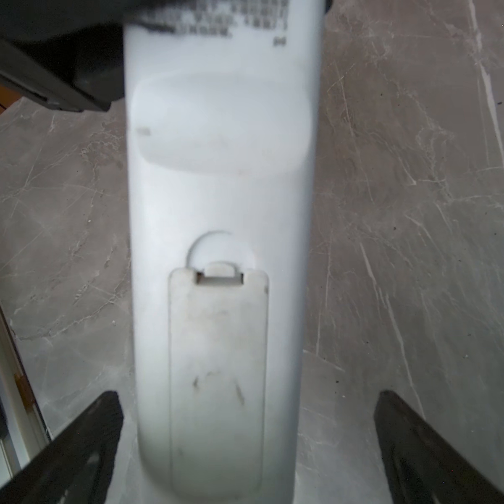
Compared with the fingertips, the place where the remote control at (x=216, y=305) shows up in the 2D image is higher.
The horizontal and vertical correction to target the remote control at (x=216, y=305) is 0.008 m to the left and 0.043 m up.
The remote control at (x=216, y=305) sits 0.070 m from the camera.
